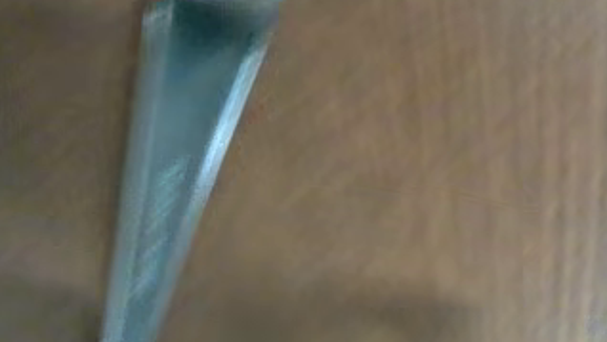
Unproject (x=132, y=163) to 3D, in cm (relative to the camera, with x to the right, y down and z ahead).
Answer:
(-3.2, -0.2, 12.4)

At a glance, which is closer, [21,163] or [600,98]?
[600,98]

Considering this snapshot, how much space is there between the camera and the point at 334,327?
136 mm

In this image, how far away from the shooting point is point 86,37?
114 millimetres

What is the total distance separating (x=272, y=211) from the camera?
0.12 meters

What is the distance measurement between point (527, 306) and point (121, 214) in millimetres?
86

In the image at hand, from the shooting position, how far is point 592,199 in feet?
0.38

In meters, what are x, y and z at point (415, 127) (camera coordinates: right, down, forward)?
(0.021, -0.008, 0.113)

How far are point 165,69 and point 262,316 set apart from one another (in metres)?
0.06

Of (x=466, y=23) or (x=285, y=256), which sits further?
(x=285, y=256)

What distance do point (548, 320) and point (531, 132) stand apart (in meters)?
0.04

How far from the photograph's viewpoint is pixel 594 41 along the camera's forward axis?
0.332ft

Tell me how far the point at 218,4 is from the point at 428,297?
0.07 metres

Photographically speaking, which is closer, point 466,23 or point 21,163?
point 466,23

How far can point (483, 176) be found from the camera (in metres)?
0.12

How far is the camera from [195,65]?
0.373 ft

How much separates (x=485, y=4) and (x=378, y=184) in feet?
0.13

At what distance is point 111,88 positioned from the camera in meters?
0.12

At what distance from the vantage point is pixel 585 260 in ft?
0.40

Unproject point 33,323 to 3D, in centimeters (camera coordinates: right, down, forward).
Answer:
(-5.8, 3.3, 14.6)

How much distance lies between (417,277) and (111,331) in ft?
0.23
